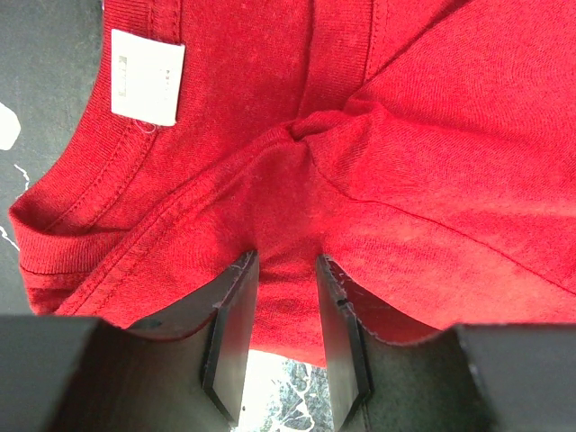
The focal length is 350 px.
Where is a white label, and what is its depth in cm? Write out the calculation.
Position in the image: (147, 67)
Endpoints: (138, 119), (148, 40)
Size in pixels = sqrt((148 - 138)**2 + (119 - 40)**2) = 80 px
Real size ~ 2.5 cm
Distance = focal length * real size / size in pixels = 350 * 2.5 / 80 = 10.9 cm
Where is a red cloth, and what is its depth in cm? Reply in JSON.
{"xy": [391, 137], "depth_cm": 12.1}
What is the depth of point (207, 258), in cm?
14.1
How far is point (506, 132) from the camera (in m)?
0.130
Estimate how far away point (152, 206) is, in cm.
13.2
